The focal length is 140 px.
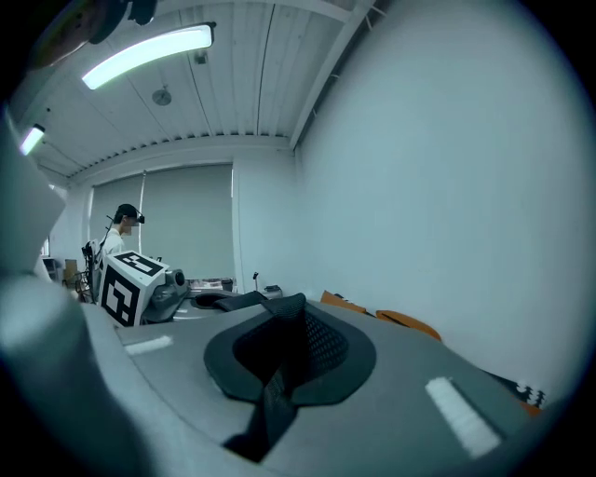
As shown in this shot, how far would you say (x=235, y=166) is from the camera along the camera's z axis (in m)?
2.053

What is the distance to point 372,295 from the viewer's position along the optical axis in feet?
2.883

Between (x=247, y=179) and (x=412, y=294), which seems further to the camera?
(x=247, y=179)

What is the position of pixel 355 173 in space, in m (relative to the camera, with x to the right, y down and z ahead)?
(0.455, -0.481, 1.007)

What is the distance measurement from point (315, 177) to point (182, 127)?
215.2 centimetres

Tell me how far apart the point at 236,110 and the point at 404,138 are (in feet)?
6.653

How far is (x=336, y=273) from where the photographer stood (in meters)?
1.316

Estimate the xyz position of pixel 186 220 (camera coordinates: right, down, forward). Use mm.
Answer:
(-1843, -247, 1996)

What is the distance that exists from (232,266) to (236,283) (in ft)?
0.899

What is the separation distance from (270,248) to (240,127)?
6.458ft

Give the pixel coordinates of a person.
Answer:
(116, 234)

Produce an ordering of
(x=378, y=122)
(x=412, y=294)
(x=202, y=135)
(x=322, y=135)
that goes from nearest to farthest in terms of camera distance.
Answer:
(x=412, y=294) → (x=378, y=122) → (x=322, y=135) → (x=202, y=135)

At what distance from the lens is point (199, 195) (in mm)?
2052

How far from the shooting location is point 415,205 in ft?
1.913

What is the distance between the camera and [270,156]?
218.2cm

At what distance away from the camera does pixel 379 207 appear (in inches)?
32.21

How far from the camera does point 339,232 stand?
4.133 feet

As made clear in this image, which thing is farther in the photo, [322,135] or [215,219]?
[215,219]
